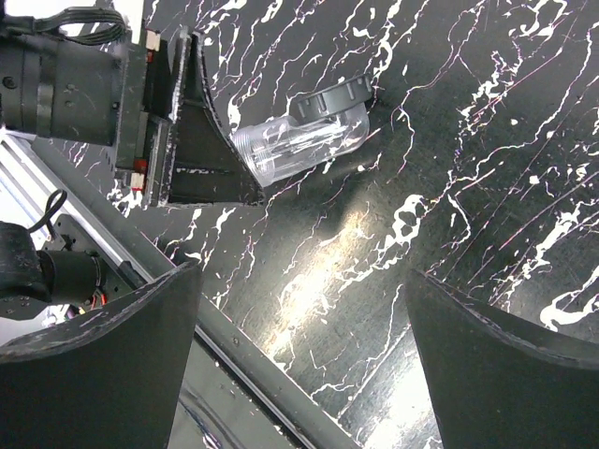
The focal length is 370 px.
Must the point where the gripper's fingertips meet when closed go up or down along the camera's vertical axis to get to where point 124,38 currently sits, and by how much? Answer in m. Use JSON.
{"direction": "up", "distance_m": 0.121}

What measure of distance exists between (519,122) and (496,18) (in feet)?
0.302

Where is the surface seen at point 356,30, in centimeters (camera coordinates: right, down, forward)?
(5.1, -19.0, 34.8)

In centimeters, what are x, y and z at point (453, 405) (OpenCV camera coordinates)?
(4.1, 4.9, 10.0)

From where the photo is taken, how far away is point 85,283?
16.43 inches

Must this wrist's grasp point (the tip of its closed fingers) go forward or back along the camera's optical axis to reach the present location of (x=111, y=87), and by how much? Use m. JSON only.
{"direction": "forward", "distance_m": 0.054}

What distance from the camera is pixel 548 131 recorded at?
27.5 centimetres

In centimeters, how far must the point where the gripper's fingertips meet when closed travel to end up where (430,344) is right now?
5.6

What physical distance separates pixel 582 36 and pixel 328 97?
195 mm

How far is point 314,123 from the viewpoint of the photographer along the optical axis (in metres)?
0.305

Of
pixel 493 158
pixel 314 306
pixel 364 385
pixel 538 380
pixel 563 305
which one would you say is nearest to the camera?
pixel 538 380

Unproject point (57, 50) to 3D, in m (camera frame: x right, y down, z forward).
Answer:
(-0.129, -0.093, 0.190)

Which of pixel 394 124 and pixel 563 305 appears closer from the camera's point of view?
pixel 563 305

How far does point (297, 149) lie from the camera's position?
323mm

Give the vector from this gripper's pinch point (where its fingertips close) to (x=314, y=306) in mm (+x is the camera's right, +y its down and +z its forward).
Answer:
(13, 52, 187)

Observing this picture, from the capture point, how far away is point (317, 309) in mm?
335

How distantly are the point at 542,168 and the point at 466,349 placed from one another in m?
0.243

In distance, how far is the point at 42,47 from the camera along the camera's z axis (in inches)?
7.35

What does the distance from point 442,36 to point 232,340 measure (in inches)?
13.60

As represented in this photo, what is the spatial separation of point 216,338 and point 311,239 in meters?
0.149

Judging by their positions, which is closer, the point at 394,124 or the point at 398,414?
the point at 398,414

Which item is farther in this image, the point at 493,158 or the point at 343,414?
the point at 343,414

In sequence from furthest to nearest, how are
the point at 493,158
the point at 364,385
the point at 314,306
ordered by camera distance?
the point at 314,306 > the point at 364,385 > the point at 493,158

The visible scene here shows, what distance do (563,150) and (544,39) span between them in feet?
0.296

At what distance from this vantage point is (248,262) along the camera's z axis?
0.369 metres

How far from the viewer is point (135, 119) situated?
0.201 metres

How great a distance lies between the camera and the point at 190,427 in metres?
0.370
